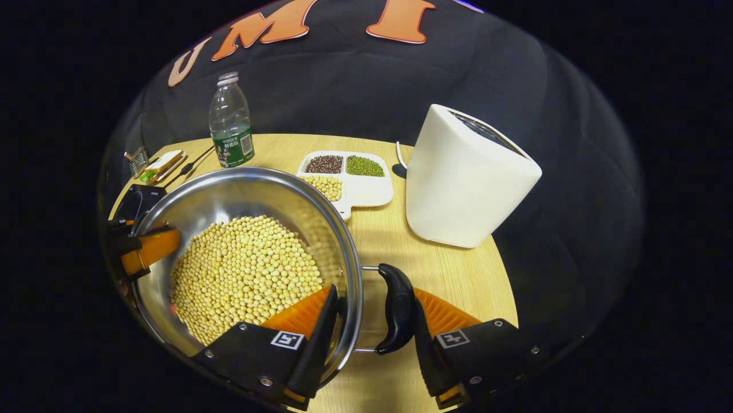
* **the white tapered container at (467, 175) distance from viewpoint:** 15.1 cm.
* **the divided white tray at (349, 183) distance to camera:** 28.1 cm.
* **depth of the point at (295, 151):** 37.3 cm.
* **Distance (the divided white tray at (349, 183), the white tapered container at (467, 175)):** 17.8 cm.
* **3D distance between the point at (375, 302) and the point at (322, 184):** 19.8 cm.
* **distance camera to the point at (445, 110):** 20.3 cm.
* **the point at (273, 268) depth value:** 16.8 cm.
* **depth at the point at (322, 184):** 26.9 cm.
